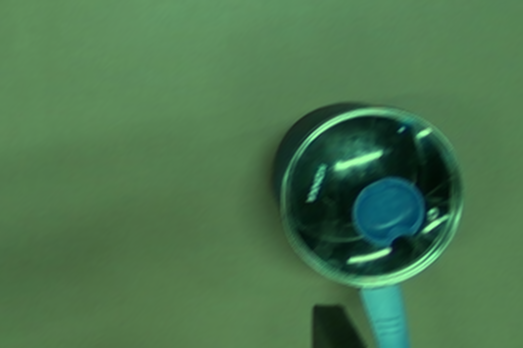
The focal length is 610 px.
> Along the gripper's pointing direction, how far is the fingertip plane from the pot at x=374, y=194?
approx. 364 mm
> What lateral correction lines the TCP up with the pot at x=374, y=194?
right by 190 mm
